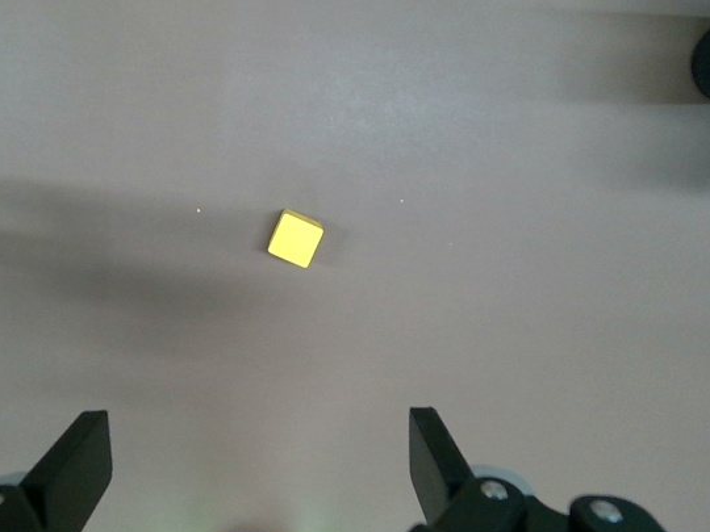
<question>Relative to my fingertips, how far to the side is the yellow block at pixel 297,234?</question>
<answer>0.7 in to the right.</answer>
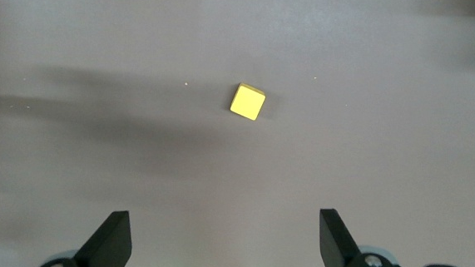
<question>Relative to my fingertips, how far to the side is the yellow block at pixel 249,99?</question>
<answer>0.7 in to the right.</answer>
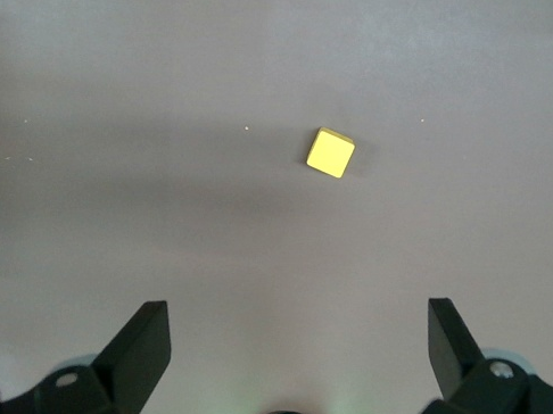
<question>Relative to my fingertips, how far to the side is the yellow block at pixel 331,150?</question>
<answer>0.7 in to the right.</answer>
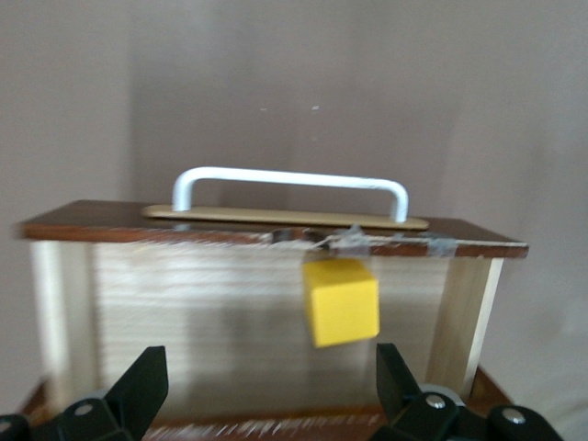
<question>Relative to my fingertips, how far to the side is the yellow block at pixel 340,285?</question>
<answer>1.6 in to the right.</answer>
